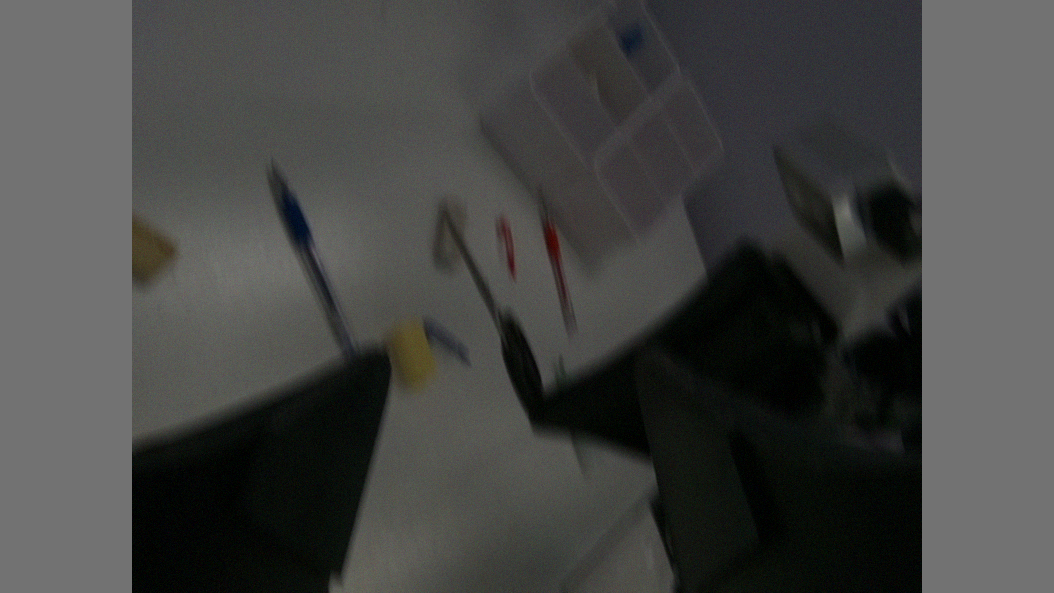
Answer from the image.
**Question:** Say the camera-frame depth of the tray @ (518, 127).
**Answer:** 442 mm

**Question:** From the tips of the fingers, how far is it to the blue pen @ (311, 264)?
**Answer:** 211 mm

